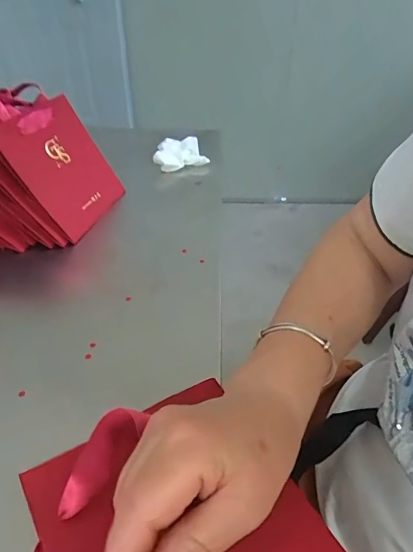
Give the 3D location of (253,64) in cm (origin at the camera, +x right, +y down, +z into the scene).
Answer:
(6.2, -27.4, 52.2)

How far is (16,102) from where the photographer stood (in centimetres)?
46.6

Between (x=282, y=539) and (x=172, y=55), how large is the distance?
0.477 meters

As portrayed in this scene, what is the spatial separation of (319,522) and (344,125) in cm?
63.5

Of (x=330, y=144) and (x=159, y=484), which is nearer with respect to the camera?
(x=159, y=484)

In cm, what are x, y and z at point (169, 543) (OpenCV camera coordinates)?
(-1.7, 12.1, 18.3)

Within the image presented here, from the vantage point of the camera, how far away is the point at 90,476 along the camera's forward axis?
8.98 inches

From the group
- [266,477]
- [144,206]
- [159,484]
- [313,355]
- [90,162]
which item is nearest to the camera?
[159,484]

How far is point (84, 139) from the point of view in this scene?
0.500 metres

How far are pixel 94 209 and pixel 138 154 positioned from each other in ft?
0.655

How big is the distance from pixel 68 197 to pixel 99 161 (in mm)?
76

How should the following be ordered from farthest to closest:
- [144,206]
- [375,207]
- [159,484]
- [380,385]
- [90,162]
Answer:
1. [144,206]
2. [90,162]
3. [380,385]
4. [375,207]
5. [159,484]

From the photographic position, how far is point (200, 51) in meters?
0.473

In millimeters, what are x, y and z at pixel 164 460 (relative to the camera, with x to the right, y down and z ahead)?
(-19, 84, 185)

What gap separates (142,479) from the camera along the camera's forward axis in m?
0.185

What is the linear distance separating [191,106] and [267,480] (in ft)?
1.840

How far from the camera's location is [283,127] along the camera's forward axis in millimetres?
671

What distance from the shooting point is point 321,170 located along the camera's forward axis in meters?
0.750

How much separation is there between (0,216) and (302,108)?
47.6 centimetres

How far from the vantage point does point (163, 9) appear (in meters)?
0.345

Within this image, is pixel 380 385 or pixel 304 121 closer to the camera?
pixel 380 385

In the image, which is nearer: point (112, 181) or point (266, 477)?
point (266, 477)

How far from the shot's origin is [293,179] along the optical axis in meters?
0.746
